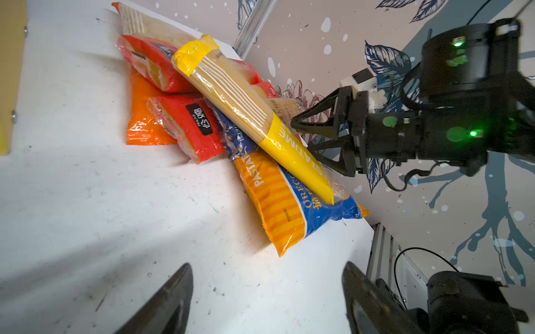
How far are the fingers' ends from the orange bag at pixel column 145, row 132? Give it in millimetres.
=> Roughly 208 millimetres.
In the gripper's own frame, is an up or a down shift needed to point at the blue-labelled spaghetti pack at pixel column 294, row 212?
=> Down.
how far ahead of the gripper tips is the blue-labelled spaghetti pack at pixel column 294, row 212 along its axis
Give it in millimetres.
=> Roughly 132 millimetres.
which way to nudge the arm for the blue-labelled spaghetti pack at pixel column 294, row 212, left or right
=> Right.
